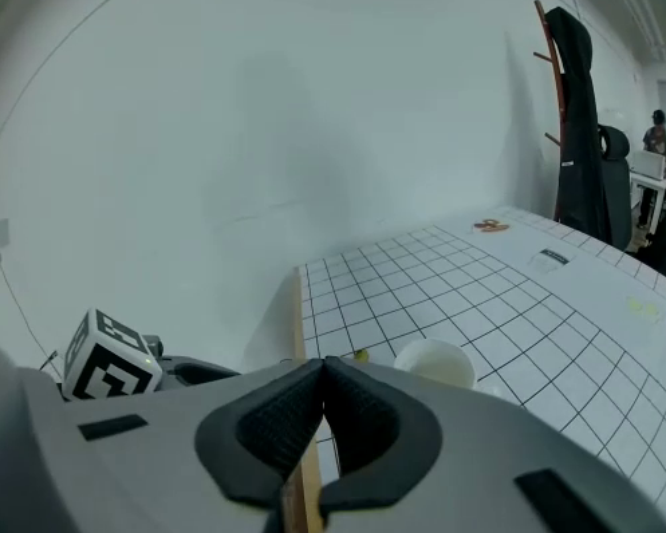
Along the camera's viewing axis, pixel (416, 352) is 25.5 cm out.
The distance between the lens and pixel (180, 91) is 41.3 cm.
Pixel (358, 85) is at a depth of 50.6 cm.
Looking at pixel (347, 339) and pixel (422, 114), the camera sits closer to pixel (347, 339).
Looking through the camera, pixel (302, 323) is about 46.7 cm away.
Pixel (330, 95) sits 51.2 cm from the camera.
The estimated distance from pixel (416, 352) to pixel (180, 91) is 90.9 cm.
